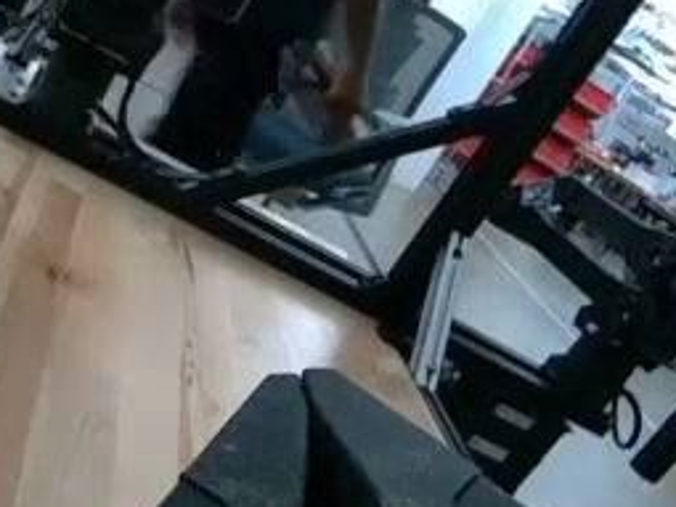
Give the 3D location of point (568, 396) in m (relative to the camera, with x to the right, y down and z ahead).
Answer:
(0.238, 0.150, 0.936)

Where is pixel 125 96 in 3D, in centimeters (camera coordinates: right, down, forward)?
(-18.4, -13.6, 72.9)

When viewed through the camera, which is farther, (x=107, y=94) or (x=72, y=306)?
(x=107, y=94)

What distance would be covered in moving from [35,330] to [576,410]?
0.65 meters

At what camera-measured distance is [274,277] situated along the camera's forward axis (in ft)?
2.54

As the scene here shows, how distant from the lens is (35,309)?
0.48 m

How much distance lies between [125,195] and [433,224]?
289 mm

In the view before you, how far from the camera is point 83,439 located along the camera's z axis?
400 mm

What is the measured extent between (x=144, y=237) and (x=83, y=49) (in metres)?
0.17

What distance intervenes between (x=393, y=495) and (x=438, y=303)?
74.1 cm

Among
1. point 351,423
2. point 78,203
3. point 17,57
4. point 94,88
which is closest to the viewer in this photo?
point 351,423

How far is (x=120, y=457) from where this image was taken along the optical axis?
406 mm

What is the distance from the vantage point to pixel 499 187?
817 mm

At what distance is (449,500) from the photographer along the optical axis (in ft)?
0.23

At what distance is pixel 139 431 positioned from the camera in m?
0.43

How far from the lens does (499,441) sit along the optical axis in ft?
3.03

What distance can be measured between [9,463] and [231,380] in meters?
0.21

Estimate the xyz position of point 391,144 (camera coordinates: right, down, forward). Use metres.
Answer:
(0.045, -0.097, 0.781)

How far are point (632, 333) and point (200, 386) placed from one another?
544 mm

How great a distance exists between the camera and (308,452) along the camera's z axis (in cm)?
8.3

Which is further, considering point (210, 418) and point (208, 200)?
point (208, 200)

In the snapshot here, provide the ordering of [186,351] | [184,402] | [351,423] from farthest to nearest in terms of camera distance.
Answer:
[186,351]
[184,402]
[351,423]

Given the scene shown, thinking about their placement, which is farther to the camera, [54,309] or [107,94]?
[107,94]
